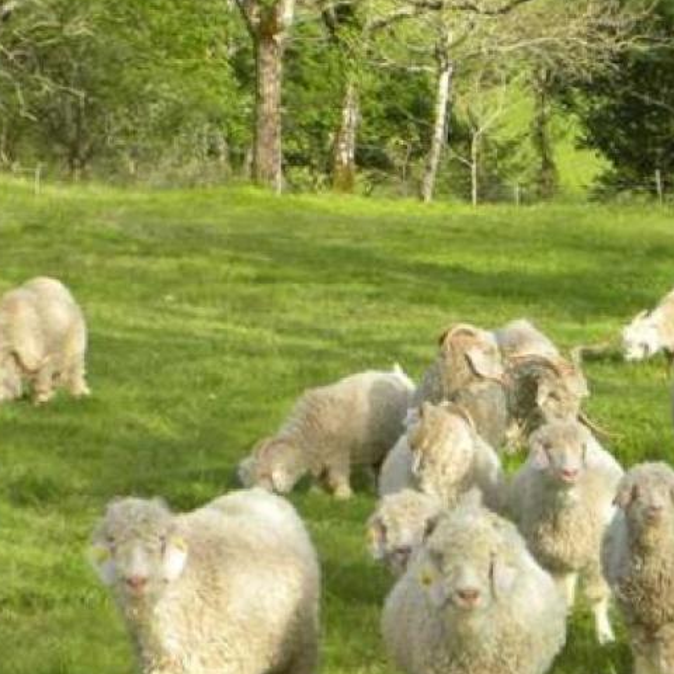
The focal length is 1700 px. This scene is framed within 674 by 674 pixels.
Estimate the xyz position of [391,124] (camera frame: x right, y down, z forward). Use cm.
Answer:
(182, -718, 5719)

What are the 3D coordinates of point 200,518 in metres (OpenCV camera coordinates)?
(-0.60, 0.79, 7.41)

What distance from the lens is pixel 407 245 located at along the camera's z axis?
27229 mm

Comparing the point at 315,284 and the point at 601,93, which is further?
the point at 601,93

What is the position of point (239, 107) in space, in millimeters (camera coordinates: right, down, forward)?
(-3043, -7161, 52923)

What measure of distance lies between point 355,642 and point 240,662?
2.16m

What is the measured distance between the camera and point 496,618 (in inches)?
262

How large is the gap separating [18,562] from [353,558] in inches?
81.5

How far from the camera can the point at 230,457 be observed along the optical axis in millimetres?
13660

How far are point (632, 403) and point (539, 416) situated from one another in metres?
3.20

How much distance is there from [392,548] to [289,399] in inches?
298

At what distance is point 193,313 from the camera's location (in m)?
21.4

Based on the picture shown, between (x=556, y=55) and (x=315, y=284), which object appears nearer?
(x=315, y=284)

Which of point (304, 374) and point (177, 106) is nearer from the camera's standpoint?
point (304, 374)

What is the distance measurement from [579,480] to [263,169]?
26869mm

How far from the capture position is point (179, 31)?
4728 centimetres

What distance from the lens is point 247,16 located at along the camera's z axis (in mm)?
35124

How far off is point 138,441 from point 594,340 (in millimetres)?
6556

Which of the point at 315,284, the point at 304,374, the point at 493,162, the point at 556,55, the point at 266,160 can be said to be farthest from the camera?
the point at 493,162

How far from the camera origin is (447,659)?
671 cm

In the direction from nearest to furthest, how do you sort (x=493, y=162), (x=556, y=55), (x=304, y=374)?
(x=304, y=374) → (x=556, y=55) → (x=493, y=162)

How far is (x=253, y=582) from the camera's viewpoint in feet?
23.6

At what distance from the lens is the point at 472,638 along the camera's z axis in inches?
260
